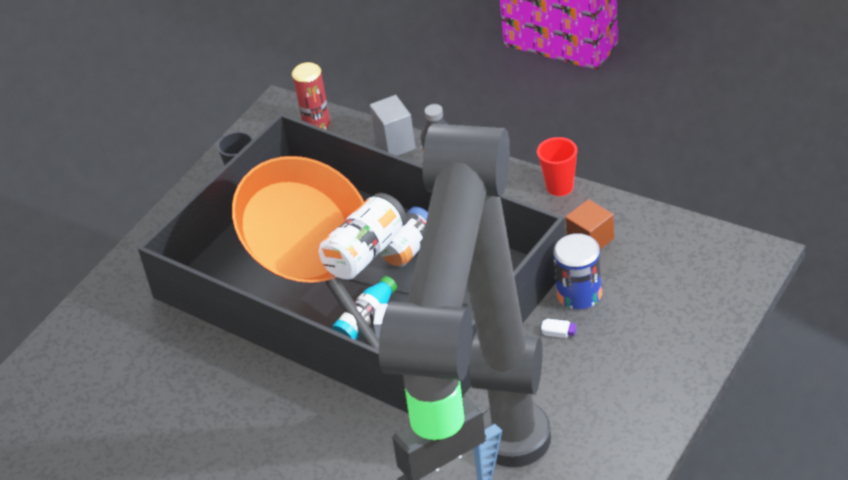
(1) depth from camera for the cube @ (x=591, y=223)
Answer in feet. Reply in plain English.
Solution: Roughly 9.4 feet.
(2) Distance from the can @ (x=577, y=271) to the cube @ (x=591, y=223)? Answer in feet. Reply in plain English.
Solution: It comes to 0.5 feet.
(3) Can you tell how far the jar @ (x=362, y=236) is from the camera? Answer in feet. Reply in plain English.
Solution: Approximately 9.2 feet.
